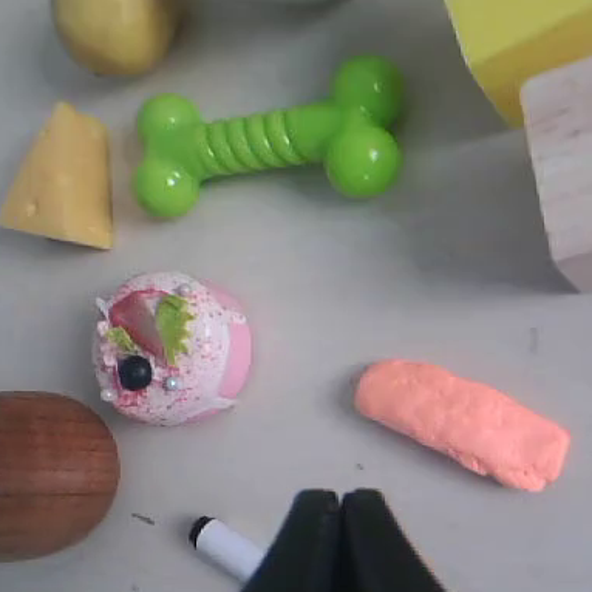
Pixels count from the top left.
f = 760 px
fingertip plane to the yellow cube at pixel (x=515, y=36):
16.0cm
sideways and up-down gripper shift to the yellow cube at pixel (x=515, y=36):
5.8cm right and 7.7cm up
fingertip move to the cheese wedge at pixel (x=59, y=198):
13.1cm left, 0.6cm up and 27.0cm forward
